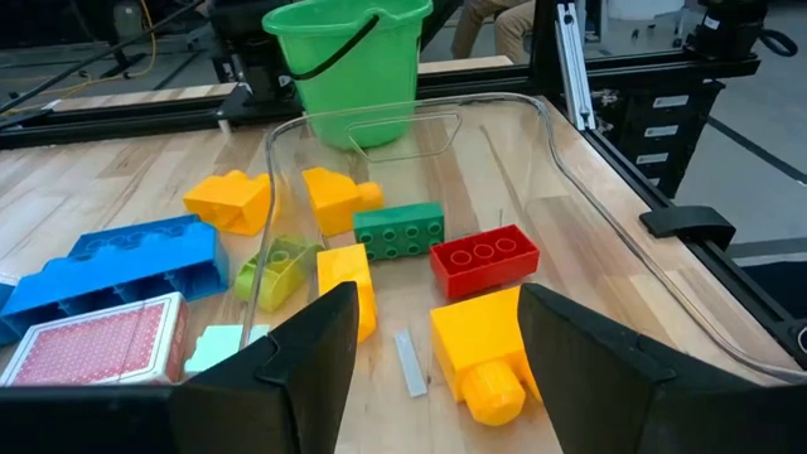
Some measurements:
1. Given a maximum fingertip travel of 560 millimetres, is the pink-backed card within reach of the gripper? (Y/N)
Y
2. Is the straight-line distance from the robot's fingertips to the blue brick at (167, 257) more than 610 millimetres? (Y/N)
N
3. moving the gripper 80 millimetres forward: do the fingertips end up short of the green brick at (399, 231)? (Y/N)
Y
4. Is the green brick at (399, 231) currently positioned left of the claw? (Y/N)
Y
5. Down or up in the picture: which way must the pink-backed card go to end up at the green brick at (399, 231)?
up
